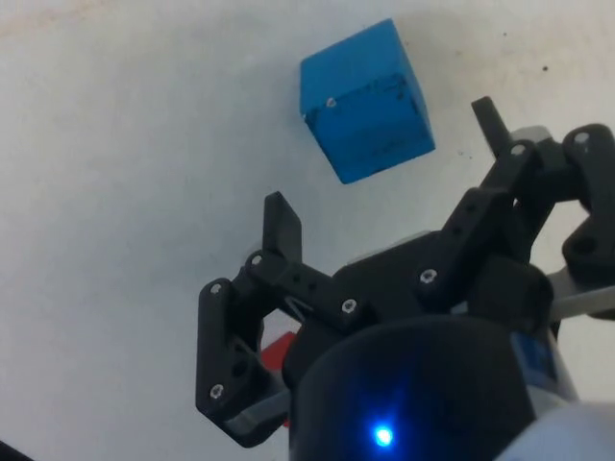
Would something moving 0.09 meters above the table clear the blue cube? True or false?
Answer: true
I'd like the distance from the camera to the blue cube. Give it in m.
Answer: 0.26 meters
